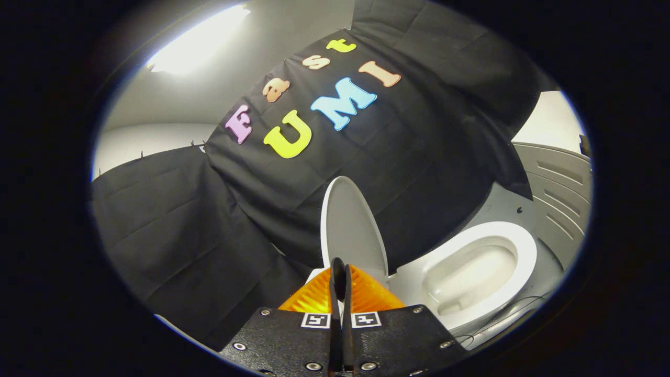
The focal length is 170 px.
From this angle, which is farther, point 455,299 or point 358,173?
point 358,173

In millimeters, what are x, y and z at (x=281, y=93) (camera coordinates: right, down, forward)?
(-415, -804, 940)

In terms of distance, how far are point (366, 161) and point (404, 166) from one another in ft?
0.754

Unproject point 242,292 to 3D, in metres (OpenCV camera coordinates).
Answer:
(-0.576, 0.647, 0.719)

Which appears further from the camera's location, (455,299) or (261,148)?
(261,148)

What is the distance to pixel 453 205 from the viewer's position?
969mm

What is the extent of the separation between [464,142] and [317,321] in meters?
1.231

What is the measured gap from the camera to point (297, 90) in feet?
3.019

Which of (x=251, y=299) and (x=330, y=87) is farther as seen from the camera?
(x=330, y=87)

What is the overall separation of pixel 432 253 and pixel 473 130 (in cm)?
93.9

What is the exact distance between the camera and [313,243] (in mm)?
1099

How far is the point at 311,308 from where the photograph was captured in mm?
84

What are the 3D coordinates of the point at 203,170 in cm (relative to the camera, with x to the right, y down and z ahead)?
(-108.3, -22.4, 101.7)

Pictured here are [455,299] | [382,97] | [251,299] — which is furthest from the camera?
[382,97]

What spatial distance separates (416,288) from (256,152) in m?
1.216

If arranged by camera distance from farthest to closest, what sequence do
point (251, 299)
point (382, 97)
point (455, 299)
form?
point (382, 97)
point (251, 299)
point (455, 299)

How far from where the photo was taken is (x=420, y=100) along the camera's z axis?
2.783 ft

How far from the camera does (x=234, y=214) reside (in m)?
1.037

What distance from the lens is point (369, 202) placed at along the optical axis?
3.340 ft

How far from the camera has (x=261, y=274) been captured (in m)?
0.901

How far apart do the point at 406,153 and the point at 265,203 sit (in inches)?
37.92

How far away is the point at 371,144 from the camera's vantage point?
0.945m

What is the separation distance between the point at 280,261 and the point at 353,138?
1.039 m
